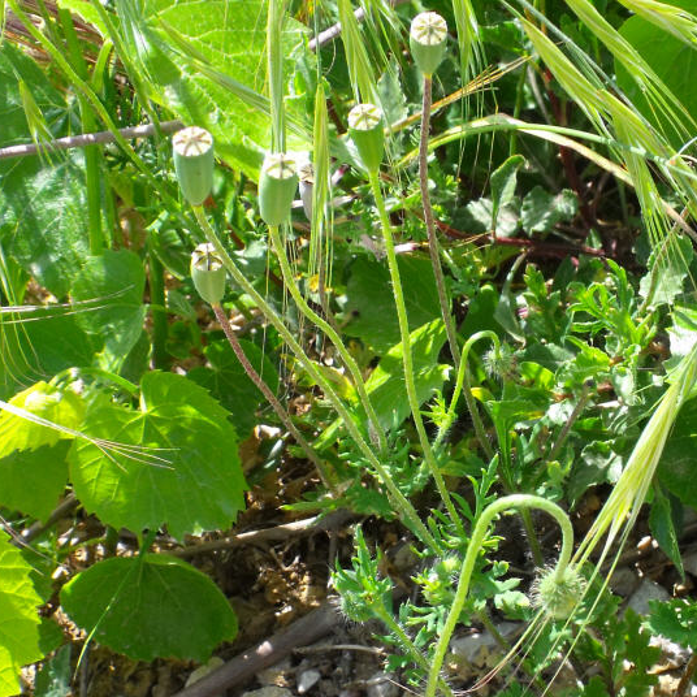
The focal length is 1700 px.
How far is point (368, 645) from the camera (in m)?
0.503
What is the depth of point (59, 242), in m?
0.480
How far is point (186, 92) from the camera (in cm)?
44.6
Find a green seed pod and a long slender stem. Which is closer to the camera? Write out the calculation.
Green seed pod: pixel (194, 163), depth ≈ 33.7 cm
Long slender stem: pixel (441, 280), depth ≈ 39.4 cm
Comparison: 33.7 < 39.4
Closer to the camera: green seed pod
